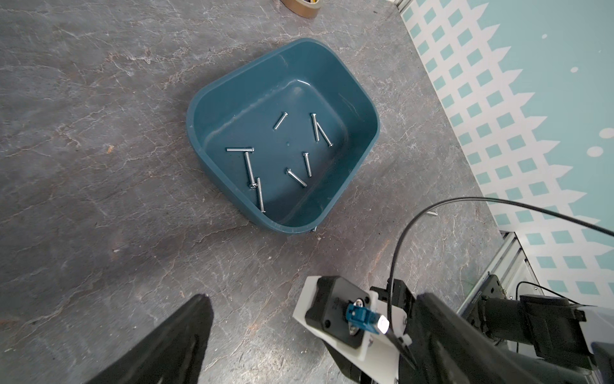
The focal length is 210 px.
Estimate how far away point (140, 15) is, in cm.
25.2
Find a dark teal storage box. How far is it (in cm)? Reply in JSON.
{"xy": [299, 80], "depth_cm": 34.1}
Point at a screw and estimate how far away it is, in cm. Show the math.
Pixel: (288, 171)
Opposite edges: (286, 169), (305, 187)
Size in pixels = √((305 - 286)² + (187 - 169)²) = 26 px
Real size ≈ 3.4 cm
Depth = focal length · real size / size in pixels = 210 · 3.4 / 26 = 27.5 cm
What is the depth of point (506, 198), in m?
0.594
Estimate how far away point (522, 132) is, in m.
0.538
